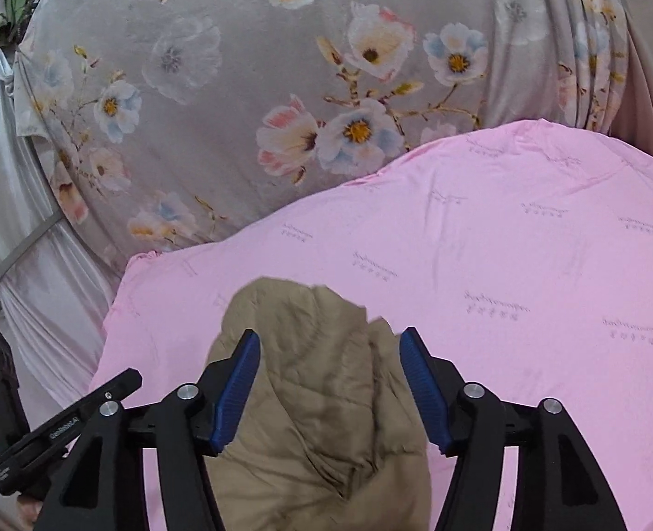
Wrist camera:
Which is nearer in depth, the spot at (x=232, y=151) or the spot at (x=486, y=402)?
spot at (x=486, y=402)
Measure the straight-line distance from the spot at (x=216, y=248) to the spot at (x=486, y=402). I need it in metres. Just the number.
0.833
Depth to the spot at (x=181, y=248), please. I need it in metres. Just the number.
0.874
What's the extra depth of the spot at (x=216, y=248) beyond the spot at (x=372, y=249) in metres? Just the number.
0.278
What is the depth value of the spot at (x=112, y=310) in metres? Just the number.
0.701
Distance of the spot at (x=232, y=151) relative to the spot at (x=181, y=248) in metres? Just the number.
0.407
What's the camera's distance to the spot at (x=270, y=262) in metres? Just the number.
0.642
